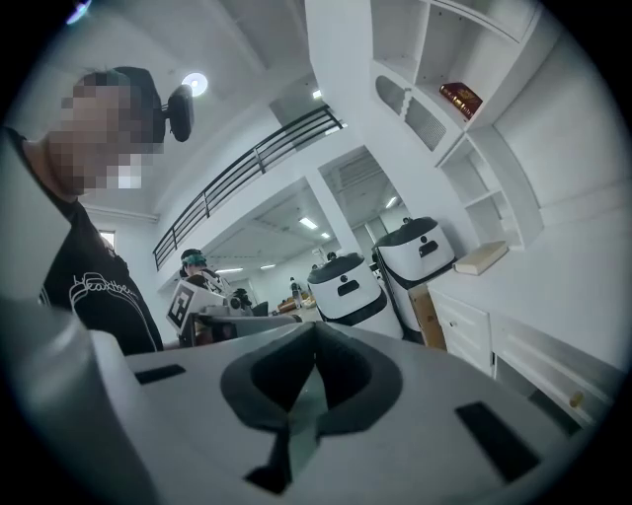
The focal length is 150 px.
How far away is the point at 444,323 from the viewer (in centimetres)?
51.9

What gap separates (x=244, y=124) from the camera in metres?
2.655

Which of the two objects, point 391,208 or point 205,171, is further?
point 391,208

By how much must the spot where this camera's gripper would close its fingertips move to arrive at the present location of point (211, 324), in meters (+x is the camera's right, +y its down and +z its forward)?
(-0.114, 0.033, 0.038)

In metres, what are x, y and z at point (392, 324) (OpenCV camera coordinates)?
(0.628, 0.589, 1.054)

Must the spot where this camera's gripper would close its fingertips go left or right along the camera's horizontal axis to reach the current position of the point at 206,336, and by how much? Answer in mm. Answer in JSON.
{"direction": "left", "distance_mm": 121}

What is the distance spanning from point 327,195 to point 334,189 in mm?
1233

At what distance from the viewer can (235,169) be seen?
8.717 ft

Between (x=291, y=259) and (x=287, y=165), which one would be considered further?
(x=291, y=259)

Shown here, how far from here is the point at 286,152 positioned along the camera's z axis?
236.3cm

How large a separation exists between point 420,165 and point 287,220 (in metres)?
3.168

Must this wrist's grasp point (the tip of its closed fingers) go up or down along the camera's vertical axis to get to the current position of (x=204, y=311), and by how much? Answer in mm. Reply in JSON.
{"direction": "down", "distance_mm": 26}

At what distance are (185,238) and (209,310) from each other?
430.3cm

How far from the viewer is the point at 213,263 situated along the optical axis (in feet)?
13.818

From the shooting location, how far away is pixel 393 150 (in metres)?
1.273

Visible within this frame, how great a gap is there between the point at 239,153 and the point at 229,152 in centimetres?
33.3

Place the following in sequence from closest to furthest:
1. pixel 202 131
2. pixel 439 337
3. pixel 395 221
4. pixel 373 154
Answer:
pixel 439 337
pixel 373 154
pixel 202 131
pixel 395 221

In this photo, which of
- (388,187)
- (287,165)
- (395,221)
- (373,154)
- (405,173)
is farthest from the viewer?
(395,221)

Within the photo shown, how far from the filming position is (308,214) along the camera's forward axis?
3862mm

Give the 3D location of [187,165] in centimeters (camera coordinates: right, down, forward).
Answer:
(-353.8, -239.3, 301.9)

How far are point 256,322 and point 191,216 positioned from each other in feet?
13.941

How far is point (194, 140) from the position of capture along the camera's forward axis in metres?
2.592

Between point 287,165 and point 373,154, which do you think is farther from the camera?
point 287,165

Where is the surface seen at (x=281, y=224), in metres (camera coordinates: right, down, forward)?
(-0.860, -0.705, 3.802)

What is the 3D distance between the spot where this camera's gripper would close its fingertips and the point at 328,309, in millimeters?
1082

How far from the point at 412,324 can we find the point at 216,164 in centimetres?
444.8

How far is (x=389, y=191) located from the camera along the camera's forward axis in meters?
4.674
